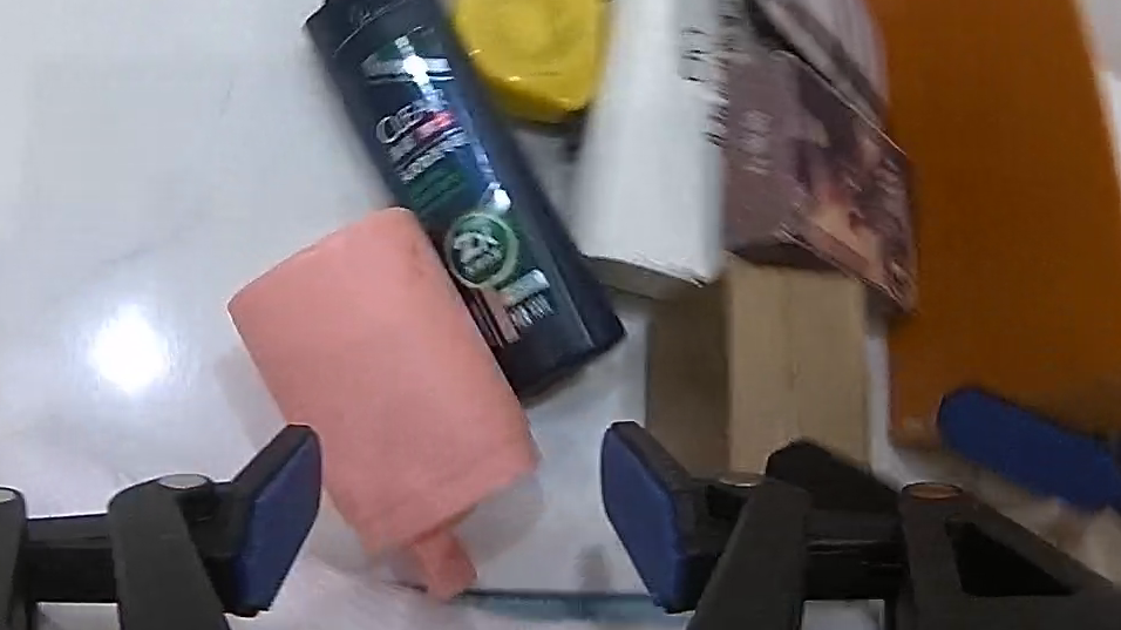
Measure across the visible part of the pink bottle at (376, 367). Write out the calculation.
Physical size ≈ 7.2 cm
Edge pixels: (308, 247), (464, 523)
Size in the image = √((464 - 308)² + (523 - 247)²) = 317 px
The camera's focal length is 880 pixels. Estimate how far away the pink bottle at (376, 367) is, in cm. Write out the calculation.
Distance from the camera = focal length × physical size / size in the image = 880 × 7.2 / 317 = 20.0 cm
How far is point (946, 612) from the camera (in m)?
0.07
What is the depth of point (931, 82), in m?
0.27
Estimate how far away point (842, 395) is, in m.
0.21
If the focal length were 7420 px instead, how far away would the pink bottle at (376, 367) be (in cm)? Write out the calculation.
Distance from the camera = focal length × physical size / size in the image = 7420 × 7.2 / 317 = 168.5 cm
